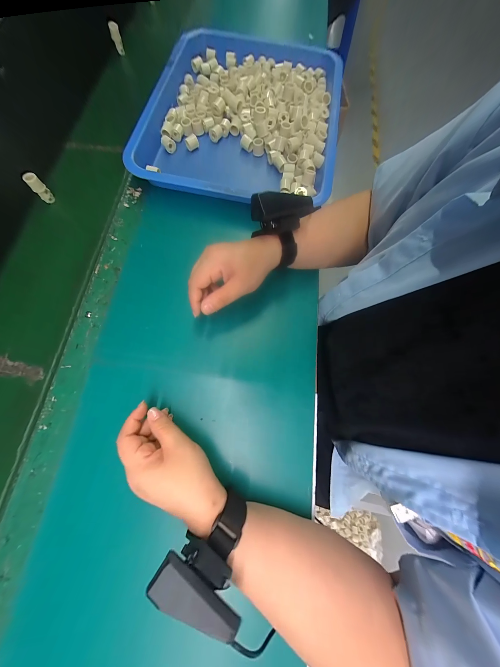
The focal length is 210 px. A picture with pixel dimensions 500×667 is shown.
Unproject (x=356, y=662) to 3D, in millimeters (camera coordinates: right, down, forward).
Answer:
(83, 256, 164)

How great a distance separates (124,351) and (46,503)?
0.625 ft

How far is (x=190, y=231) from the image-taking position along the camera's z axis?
37.5 cm

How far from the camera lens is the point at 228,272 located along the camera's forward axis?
24.0cm

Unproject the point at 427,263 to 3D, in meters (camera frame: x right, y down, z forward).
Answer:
(0.153, -0.060, 0.182)

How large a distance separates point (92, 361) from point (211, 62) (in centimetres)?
66.4

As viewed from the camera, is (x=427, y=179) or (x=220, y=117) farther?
(x=220, y=117)

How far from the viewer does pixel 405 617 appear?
6.96 inches

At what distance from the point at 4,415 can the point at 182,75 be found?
3.694 ft

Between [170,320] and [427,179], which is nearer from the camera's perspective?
[427,179]

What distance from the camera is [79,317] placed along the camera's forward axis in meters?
0.307

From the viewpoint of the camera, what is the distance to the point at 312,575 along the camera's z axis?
0.604 ft

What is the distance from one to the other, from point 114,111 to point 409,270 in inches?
40.92

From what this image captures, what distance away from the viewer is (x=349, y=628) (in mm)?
170

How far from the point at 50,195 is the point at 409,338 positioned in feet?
1.876

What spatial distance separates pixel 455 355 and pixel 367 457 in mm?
139

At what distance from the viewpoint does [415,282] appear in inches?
7.32

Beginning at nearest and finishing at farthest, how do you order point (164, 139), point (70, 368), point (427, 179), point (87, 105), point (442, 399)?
point (442, 399)
point (427, 179)
point (70, 368)
point (164, 139)
point (87, 105)

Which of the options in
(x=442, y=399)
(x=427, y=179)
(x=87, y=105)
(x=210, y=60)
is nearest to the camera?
(x=442, y=399)

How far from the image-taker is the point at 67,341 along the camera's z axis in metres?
0.298

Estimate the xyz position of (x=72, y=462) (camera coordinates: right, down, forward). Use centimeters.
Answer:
(-21.8, 15.8, 25.8)

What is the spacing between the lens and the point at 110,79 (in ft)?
1.968

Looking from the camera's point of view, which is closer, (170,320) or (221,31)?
(170,320)
